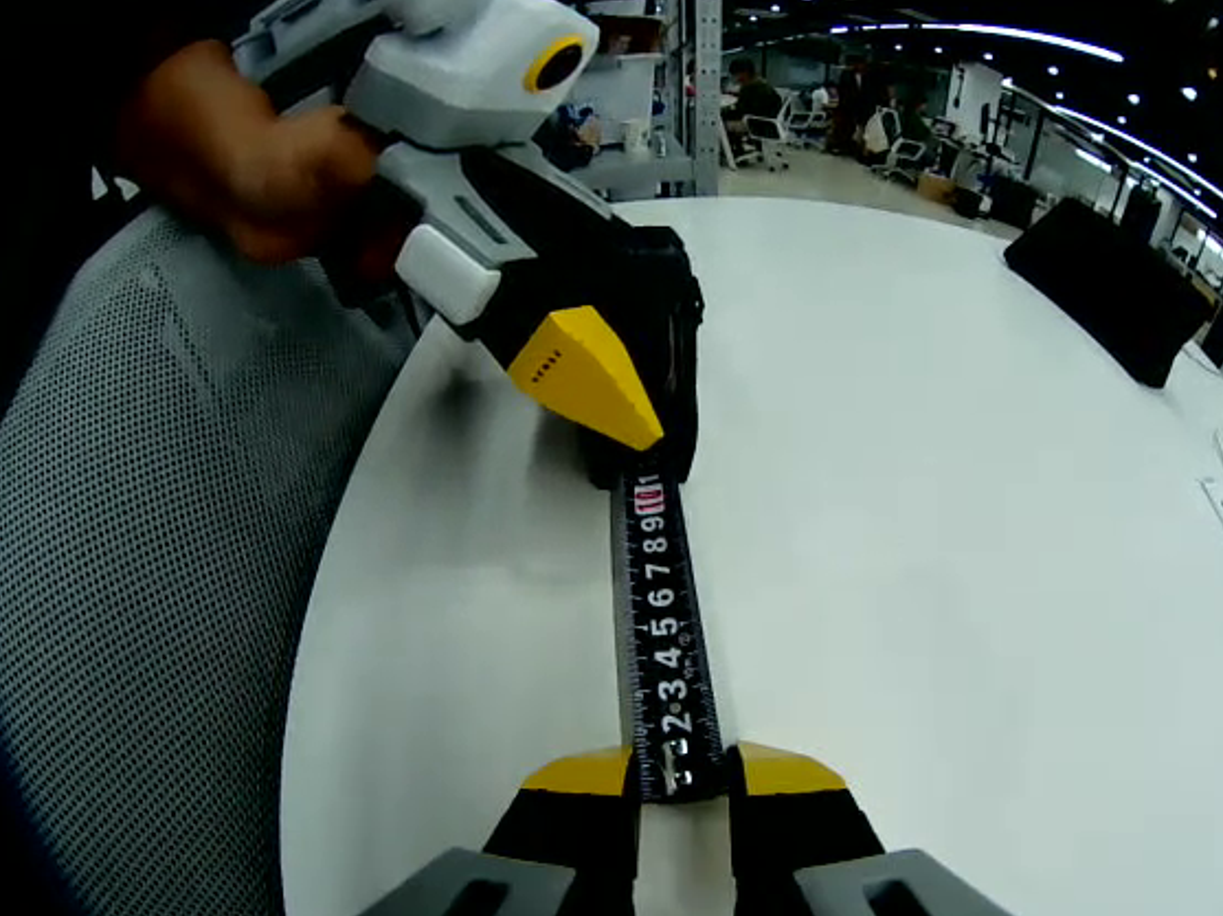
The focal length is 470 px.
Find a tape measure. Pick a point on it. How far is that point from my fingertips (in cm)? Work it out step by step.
Where the fingertips would meet: at (684, 741), depth ~ 12.5 cm
Tape measure: at (664, 668), depth ~ 12.7 cm
Ahead = object depth - fingertip depth = 12.7 - 12.5 = 0.2 cm
Right of the fingertips ~ -0.6 cm
Down from the fingertips ~ -2.2 cm
Straight-line distance = sqrt(ahead**2 + right**2 + down**2) = sqrt(0.2**2 + (-0.6)**2 + (-2.2)**2) = 2.3 cm
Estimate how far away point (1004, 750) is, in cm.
11.5
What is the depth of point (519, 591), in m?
0.157
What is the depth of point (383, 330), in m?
0.243
